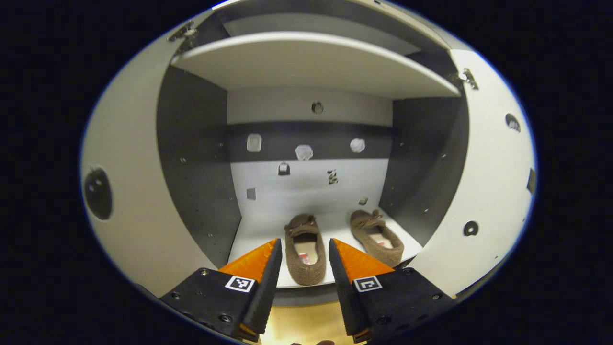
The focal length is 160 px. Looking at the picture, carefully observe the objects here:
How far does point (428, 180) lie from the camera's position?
0.363m

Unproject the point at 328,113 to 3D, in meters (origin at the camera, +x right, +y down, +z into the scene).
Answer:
(0.068, -0.207, 0.425)

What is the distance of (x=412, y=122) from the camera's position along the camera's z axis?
16.01 inches

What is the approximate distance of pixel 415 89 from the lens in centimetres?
27.0

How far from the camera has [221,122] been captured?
35.4cm

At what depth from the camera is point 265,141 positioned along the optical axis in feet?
1.447

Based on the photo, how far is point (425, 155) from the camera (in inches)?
14.73

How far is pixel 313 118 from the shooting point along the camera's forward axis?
42.7 centimetres

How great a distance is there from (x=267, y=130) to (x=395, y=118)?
1.508 feet

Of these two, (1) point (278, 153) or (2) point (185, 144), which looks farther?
(1) point (278, 153)

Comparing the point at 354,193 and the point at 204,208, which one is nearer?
the point at 204,208

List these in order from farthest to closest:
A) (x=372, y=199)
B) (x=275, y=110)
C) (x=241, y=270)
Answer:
(x=372, y=199) > (x=275, y=110) > (x=241, y=270)

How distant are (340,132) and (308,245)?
39.3 centimetres

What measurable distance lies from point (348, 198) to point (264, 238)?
34.3cm

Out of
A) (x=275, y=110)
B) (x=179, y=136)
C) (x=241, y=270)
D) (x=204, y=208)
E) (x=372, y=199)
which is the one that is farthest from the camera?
(x=372, y=199)

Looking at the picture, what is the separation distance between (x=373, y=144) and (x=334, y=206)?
11.53 inches

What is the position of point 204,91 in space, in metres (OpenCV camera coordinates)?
(-0.220, -0.203, 0.231)

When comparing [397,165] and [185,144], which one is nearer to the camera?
[185,144]

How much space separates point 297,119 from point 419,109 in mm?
402

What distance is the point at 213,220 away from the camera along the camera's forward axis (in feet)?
0.968

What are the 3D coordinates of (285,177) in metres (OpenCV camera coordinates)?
(-0.067, 0.010, 0.496)

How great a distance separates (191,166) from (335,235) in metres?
0.462

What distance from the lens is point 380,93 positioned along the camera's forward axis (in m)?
0.389
